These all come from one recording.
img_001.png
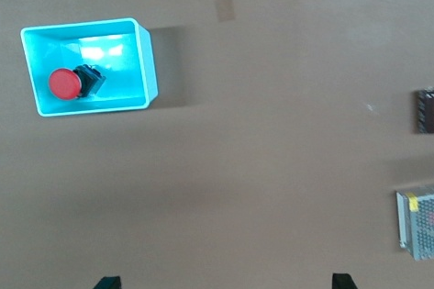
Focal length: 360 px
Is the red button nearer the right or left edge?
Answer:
left
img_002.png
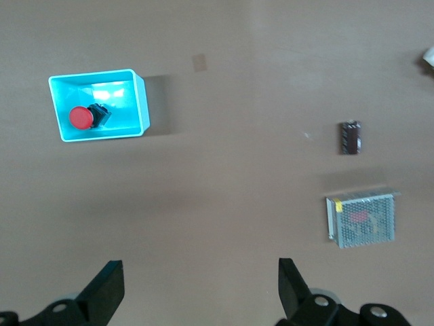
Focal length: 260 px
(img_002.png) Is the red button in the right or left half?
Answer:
left
